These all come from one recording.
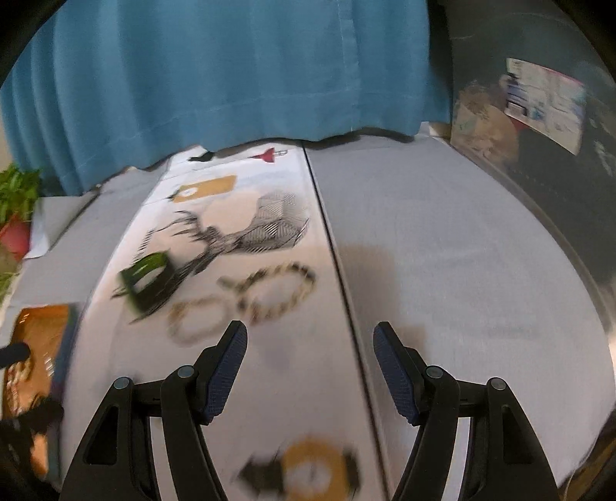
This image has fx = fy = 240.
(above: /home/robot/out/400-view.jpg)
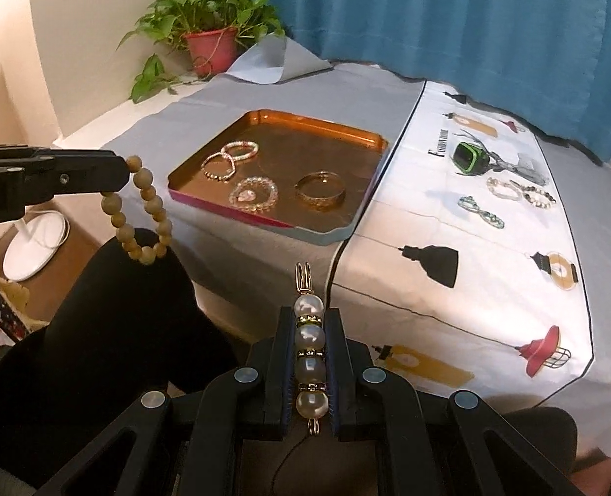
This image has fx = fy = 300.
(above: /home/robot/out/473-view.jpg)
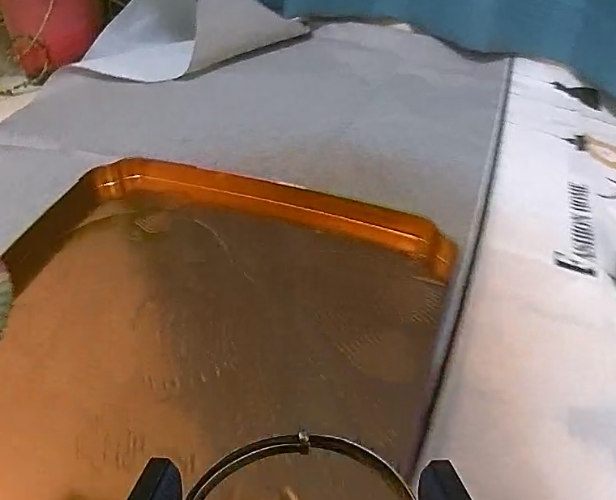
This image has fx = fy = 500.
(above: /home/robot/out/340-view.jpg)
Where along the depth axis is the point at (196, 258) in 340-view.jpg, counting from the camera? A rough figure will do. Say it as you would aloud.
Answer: two hundred eighty-three millimetres
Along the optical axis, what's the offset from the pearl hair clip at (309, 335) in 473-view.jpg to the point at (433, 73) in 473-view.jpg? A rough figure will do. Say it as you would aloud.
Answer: five hundred fifty-eight millimetres
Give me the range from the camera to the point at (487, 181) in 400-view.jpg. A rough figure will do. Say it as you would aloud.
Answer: three hundred twenty millimetres
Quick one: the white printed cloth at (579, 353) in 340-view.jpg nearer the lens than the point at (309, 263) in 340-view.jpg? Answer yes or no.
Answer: yes
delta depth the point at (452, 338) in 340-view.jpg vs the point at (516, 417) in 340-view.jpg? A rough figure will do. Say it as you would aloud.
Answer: thirty-six millimetres
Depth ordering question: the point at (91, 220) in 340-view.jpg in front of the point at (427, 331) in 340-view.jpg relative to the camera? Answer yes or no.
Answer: no
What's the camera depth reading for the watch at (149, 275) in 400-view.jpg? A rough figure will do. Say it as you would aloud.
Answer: one hundred ninety-two millimetres
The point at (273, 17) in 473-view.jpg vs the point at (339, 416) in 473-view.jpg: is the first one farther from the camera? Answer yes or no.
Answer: yes
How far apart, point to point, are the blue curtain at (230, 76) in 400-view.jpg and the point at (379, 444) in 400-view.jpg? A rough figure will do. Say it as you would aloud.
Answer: five hundred thirty-three millimetres
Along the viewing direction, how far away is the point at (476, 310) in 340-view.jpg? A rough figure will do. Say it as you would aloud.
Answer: two hundred fifty-four millimetres
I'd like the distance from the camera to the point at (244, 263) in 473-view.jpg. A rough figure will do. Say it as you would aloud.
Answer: three hundred fifty-nine millimetres
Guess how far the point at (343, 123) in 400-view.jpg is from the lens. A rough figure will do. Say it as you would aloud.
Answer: three hundred eighty-six millimetres
